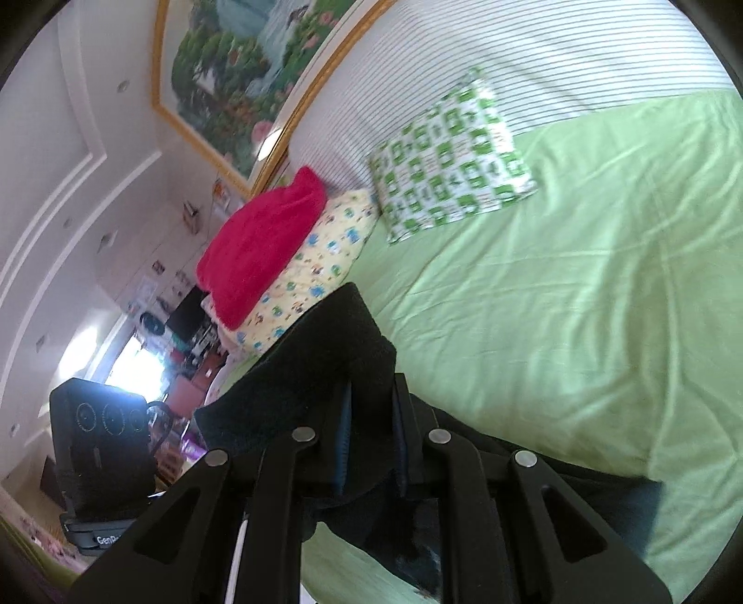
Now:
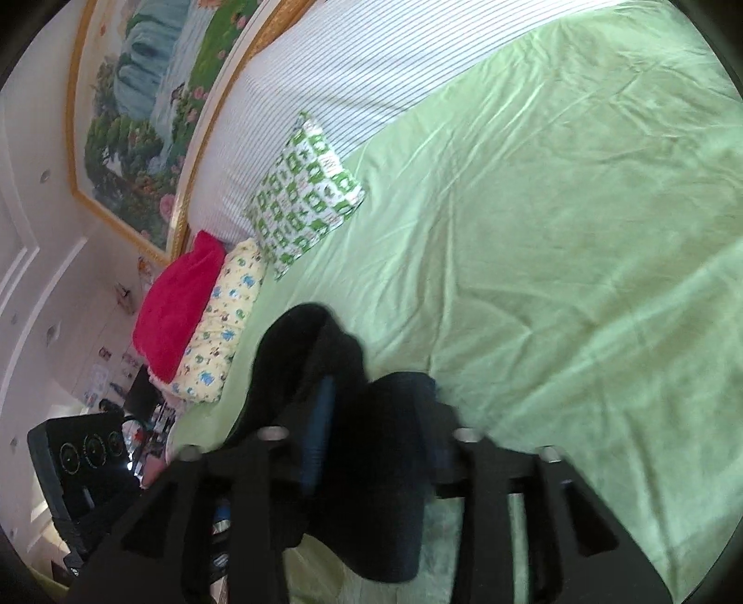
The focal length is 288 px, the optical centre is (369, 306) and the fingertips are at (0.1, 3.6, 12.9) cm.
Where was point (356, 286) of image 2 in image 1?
[535, 305]
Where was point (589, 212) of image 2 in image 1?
out of view
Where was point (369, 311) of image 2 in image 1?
[559, 350]
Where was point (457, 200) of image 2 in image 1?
[672, 257]
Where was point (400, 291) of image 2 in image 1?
[604, 340]
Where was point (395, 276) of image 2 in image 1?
[593, 315]
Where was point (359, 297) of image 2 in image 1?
[543, 324]
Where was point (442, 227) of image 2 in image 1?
[656, 282]
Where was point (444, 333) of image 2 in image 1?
[667, 426]
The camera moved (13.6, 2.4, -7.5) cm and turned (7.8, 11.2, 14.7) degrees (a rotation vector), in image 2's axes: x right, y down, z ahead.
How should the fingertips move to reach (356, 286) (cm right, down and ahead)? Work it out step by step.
In image 1: (535, 305)
Lens distortion: too large to triangulate
Depth by eye ≈ 37.0 cm
Right of the camera = (x - centre x) × depth / focal length = (356 - 369) × 37.0 / 288 = -1.7 cm
Down from the camera = (y - centre y) × depth / focal length = (286 - 306) × 37.0 / 288 = -2.6 cm
Offset = (right, down, depth) - fingertips = (-1.7, -2.6, 37.0) - (0.1, 3.6, 12.9) = (-1.8, -6.2, 24.1) cm
Between the fingers? no
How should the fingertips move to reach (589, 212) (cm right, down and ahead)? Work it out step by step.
In image 1: out of view, so can't triangulate
Depth by eye ≈ 13.0 cm
Right of the camera ≈ 13.5 cm
Down from the camera ≈ -5.8 cm
Offset = (right, down, depth) - fingertips = (13.5, -5.8, 13.0) - (0.1, 3.6, 12.9) = (13.4, -9.4, 0.1) cm
Between the fingers? no
